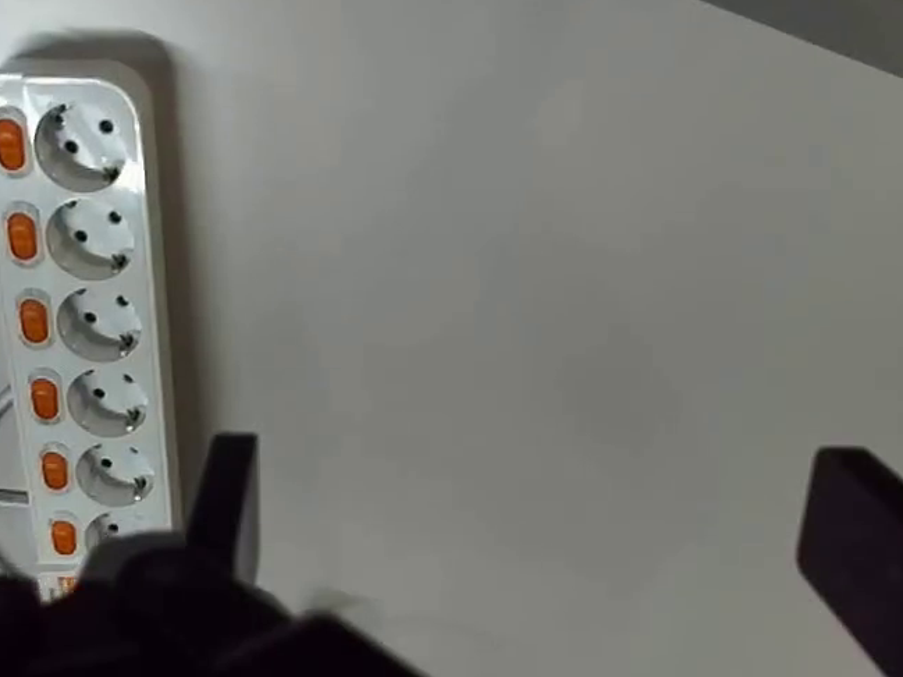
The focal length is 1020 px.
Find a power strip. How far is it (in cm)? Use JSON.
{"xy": [70, 362], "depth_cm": 48.9}
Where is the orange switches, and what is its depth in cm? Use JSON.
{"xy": [34, 322], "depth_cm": 47.8}
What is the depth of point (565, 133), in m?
0.476
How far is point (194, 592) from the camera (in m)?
0.111
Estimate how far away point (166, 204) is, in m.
0.492
